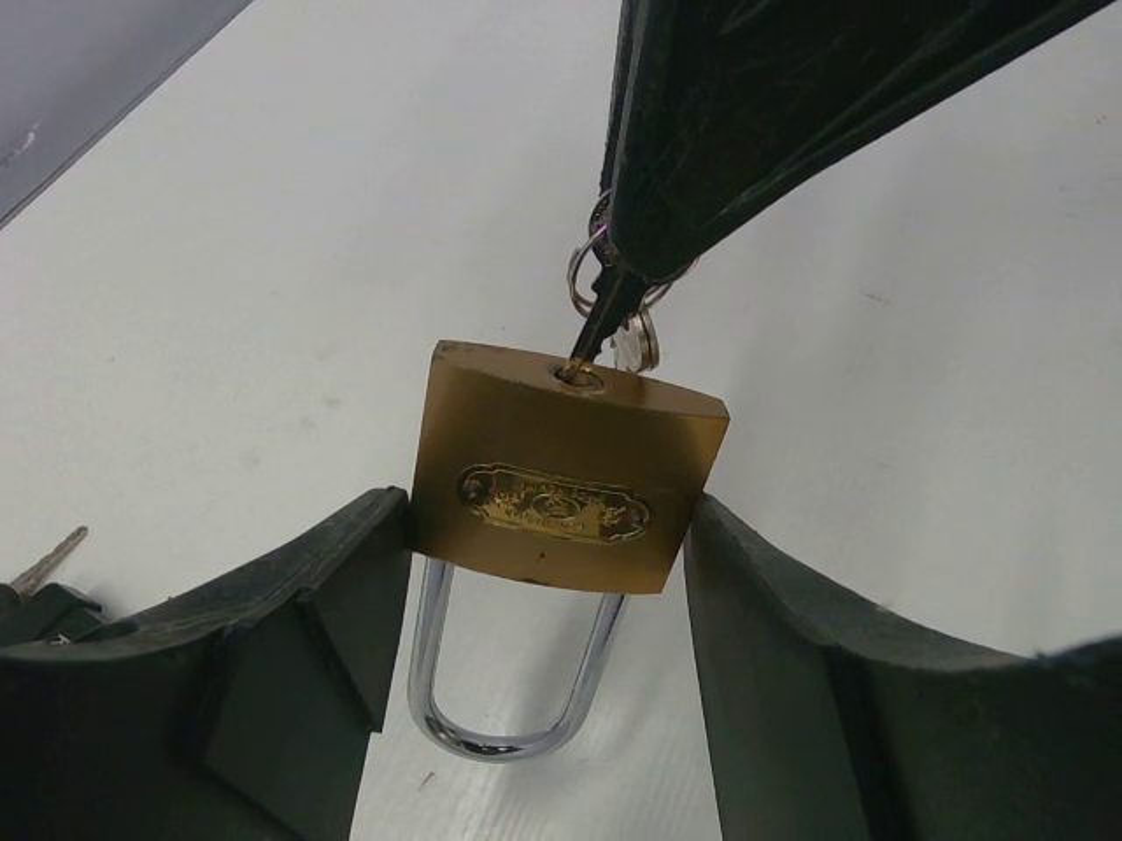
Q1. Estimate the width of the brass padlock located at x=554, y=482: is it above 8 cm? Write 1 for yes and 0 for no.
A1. 0

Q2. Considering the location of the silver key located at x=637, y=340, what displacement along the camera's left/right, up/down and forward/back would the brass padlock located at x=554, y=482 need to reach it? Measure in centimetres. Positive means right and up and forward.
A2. 1.6, 2.8, 0.9

